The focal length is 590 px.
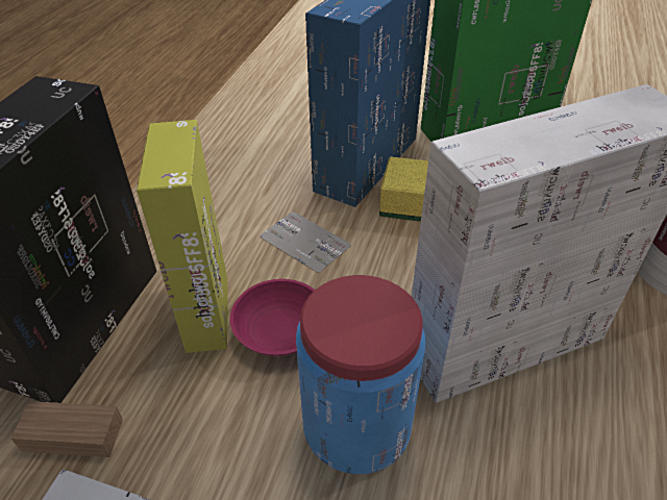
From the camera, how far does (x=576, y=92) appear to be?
839 millimetres

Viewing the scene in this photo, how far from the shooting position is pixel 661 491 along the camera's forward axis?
43.2cm

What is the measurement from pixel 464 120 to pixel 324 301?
410 mm

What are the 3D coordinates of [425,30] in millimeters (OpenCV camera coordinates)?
(102, -243, 656)

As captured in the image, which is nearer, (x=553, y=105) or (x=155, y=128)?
(x=155, y=128)

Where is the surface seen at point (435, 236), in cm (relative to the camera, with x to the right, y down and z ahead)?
(6.8, -0.9, 39.8)

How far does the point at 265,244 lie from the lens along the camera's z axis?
2.036 ft

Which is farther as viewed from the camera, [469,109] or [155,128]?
[469,109]

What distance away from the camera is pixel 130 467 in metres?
0.44

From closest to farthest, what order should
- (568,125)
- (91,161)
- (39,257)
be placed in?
(568,125) → (39,257) → (91,161)

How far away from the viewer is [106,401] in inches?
19.03

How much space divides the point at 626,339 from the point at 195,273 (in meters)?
0.38

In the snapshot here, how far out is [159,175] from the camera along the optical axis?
0.40 m

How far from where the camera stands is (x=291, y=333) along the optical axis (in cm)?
52.9

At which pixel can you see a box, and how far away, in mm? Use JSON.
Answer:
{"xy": [542, 230], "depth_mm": 380}

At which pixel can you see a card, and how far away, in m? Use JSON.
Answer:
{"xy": [305, 242], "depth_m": 0.621}

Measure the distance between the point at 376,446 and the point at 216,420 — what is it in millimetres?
140

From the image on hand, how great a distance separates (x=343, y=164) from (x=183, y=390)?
288 mm

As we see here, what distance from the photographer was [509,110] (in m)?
0.72
